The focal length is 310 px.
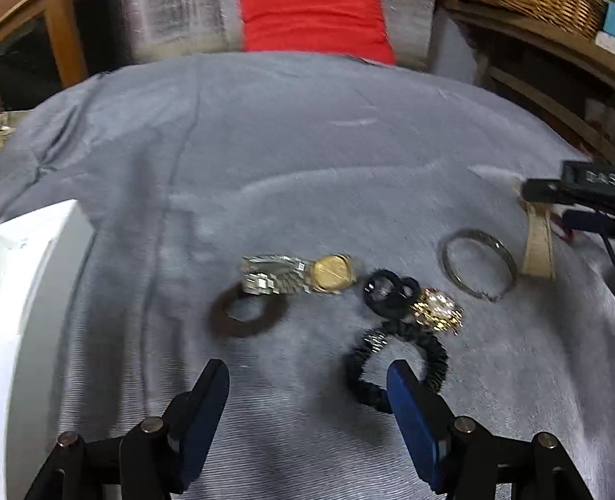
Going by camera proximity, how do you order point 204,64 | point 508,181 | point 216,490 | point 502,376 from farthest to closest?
point 204,64, point 508,181, point 502,376, point 216,490

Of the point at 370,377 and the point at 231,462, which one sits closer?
the point at 231,462

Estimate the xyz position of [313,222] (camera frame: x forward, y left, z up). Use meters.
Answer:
(0.234, -0.005, 0.021)

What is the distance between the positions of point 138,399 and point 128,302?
70mm

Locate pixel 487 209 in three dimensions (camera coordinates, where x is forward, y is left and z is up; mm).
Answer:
(238, -162, 41)

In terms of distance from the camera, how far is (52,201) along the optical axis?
27.3 centimetres

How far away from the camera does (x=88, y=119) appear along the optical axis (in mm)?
418

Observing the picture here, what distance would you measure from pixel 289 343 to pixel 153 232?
0.503 feet

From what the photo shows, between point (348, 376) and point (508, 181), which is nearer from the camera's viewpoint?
point (348, 376)

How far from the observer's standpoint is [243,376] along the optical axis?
0.490ft

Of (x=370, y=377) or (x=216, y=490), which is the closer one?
(x=216, y=490)

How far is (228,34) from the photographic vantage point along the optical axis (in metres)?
0.763

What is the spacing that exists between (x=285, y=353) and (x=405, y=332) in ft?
0.225

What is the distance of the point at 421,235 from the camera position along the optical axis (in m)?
0.219

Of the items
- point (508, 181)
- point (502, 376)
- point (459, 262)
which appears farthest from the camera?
point (508, 181)

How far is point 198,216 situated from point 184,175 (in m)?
0.073

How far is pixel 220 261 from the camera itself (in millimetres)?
214

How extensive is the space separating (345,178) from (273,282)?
0.446ft

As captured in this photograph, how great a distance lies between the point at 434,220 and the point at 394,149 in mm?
115

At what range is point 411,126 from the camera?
354 mm

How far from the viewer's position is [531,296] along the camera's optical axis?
0.179 m

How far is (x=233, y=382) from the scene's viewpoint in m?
0.147

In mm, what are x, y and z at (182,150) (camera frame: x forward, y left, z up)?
(333, 150, 124)
